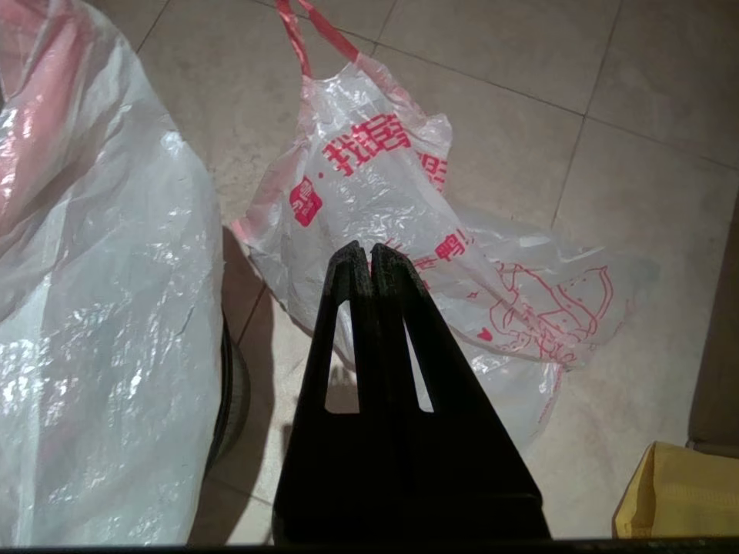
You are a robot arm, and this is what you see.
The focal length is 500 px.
### What's the 3D distance pixel column 661, row 278 to the full trash bag seen at column 422, row 231 in centimetres?
That's roughly 38.2 cm.

### Of the full trash bag seen at column 422, row 231 and pixel column 642, row 356, which is a longer way from the camera?
Pixel column 642, row 356.

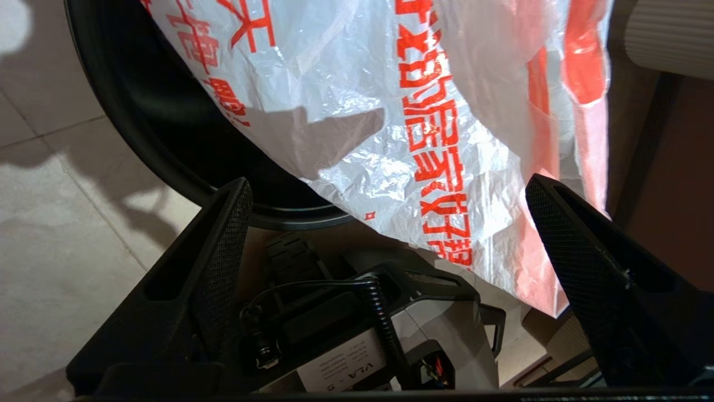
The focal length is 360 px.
### What's the 3D distance pixel column 85, row 311 to pixel column 35, row 254 in centimetres?
That's roughly 11.8 cm.

